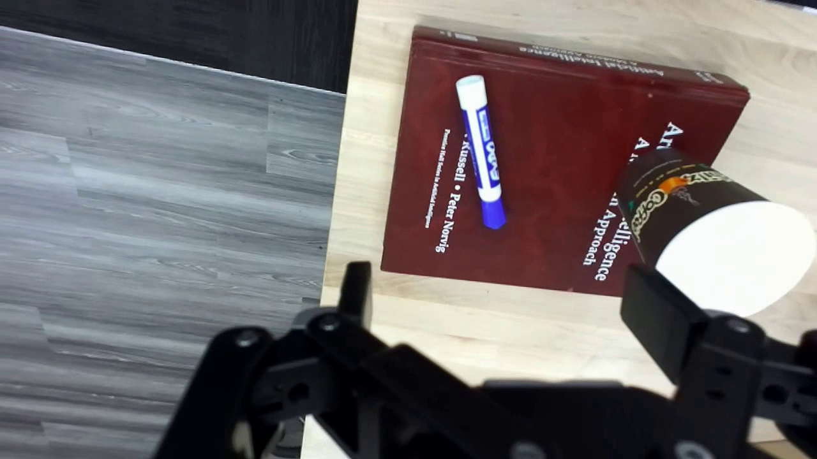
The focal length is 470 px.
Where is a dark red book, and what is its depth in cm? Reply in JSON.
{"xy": [588, 109], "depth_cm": 33.5}
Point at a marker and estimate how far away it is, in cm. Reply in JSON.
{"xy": [472, 94], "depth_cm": 31.6}
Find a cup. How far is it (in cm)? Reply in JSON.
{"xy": [724, 240], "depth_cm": 26.5}
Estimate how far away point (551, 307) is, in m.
0.487
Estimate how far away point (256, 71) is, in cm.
119.9
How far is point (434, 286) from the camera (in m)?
0.471
